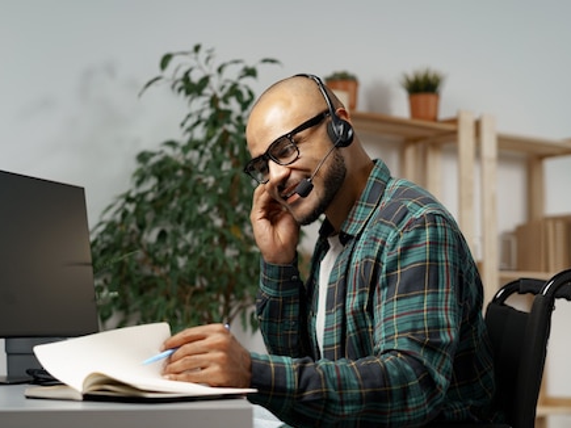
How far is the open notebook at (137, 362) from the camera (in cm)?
112.0
